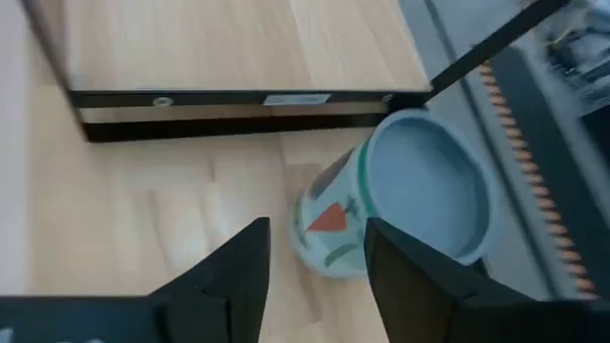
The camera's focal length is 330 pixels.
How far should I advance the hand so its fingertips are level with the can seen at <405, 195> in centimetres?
2.4 cm
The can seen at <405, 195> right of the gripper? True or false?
True
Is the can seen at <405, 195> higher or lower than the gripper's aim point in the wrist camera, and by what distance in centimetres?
Up 0.3 cm
